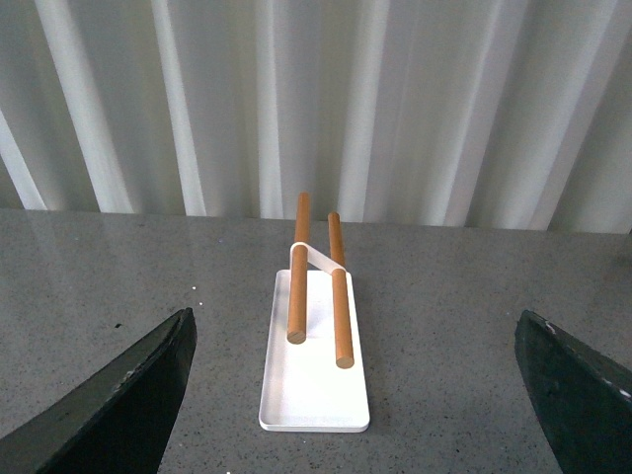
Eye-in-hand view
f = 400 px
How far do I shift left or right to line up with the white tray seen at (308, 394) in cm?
left by 1.6 centimetres
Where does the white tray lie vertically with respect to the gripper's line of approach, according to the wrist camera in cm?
down by 26.5 centimetres
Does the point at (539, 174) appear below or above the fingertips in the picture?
above
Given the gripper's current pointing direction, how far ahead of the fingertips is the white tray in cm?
19.3 centimetres
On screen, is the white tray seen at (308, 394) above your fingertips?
no
